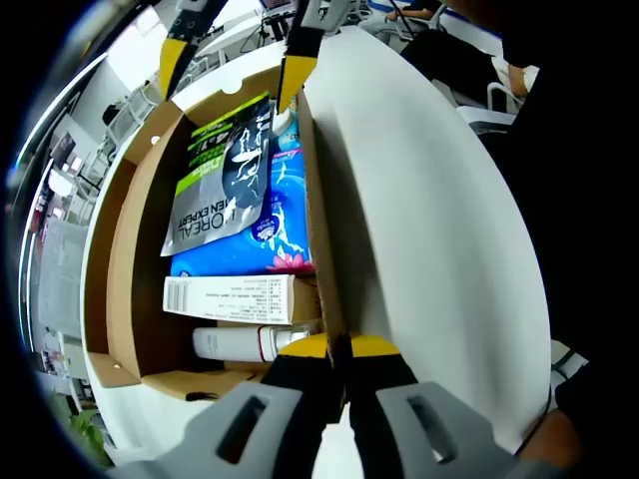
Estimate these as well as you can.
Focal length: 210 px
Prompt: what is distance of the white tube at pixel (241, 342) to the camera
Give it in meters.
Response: I'd estimate 0.140 meters.

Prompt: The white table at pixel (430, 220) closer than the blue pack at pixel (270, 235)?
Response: No.

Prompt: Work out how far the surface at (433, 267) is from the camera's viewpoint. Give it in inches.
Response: 6.4 inches from the camera.

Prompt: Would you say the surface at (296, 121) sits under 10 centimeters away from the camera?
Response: No.

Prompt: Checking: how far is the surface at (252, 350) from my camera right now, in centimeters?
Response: The surface at (252, 350) sits about 13.8 centimeters away.

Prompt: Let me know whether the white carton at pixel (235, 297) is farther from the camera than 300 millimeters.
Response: No.

